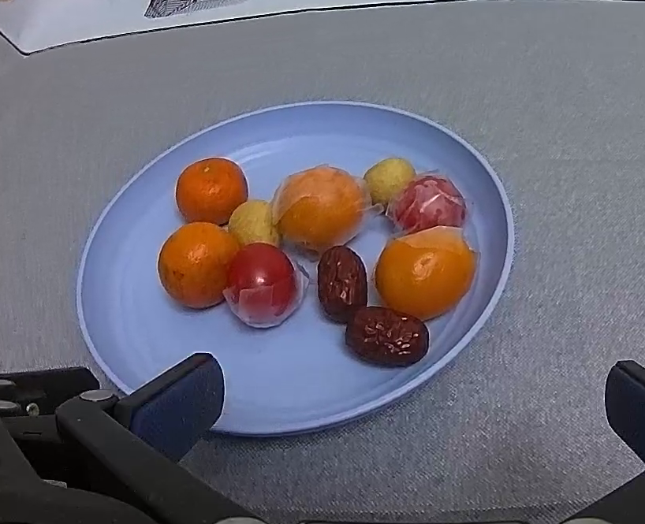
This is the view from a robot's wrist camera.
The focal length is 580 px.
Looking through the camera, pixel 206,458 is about 22.0 centimeters away.
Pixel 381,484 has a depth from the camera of 20.0 centimeters.
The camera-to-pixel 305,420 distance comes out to 22.2 centimeters.
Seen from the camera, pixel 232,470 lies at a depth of 21.5 centimeters.
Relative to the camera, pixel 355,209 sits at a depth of 26.1 centimeters.
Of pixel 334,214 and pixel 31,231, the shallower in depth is pixel 334,214.
